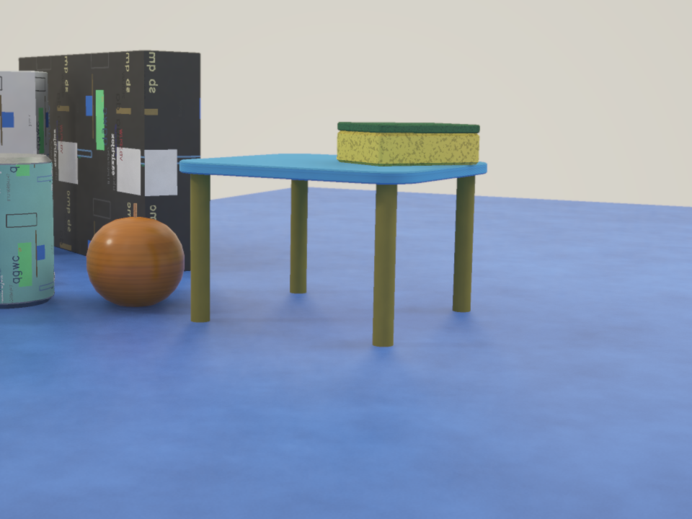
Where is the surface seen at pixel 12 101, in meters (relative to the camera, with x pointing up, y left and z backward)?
(0.152, 0.319, -1.036)

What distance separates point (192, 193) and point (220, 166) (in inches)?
1.50

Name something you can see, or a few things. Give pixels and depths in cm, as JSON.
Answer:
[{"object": "sponge", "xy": [407, 143], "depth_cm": 72.4}]

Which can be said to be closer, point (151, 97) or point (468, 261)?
point (468, 261)

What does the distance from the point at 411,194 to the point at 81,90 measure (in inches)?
34.96

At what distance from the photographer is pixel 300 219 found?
86.6 centimetres

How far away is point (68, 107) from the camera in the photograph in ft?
3.50

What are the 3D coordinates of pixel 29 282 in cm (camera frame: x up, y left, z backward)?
(-1.7, 23.2, -79.2)

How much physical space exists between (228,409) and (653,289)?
1.657 ft

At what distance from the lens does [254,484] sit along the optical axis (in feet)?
1.44

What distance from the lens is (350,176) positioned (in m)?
0.67

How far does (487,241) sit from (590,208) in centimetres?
48.0

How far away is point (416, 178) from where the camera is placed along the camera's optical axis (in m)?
0.68

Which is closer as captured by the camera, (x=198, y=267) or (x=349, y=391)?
(x=349, y=391)

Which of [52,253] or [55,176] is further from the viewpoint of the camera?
[55,176]

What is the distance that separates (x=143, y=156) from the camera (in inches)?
37.00

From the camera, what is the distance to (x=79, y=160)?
105.2cm

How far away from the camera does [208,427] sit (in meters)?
0.51
